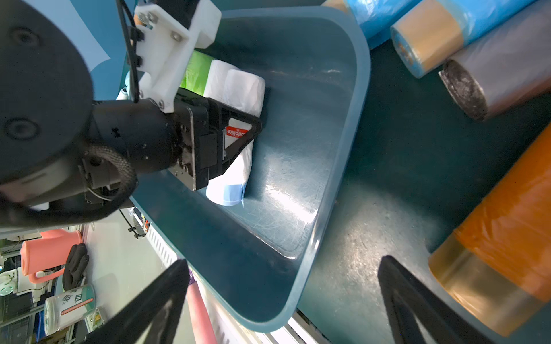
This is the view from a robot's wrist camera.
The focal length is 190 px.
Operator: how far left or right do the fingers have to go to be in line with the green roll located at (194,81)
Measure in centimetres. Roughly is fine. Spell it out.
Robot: Twelve centimetres to the left
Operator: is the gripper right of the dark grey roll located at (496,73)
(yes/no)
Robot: No
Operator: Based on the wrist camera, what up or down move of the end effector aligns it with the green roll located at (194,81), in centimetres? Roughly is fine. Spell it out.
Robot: Six centimetres up
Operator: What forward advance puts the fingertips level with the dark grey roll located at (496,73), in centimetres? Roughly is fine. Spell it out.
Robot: Six centimetres
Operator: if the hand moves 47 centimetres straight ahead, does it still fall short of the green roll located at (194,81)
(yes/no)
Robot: No
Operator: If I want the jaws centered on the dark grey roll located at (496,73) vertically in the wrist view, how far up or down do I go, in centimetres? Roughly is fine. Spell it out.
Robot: Eight centimetres up
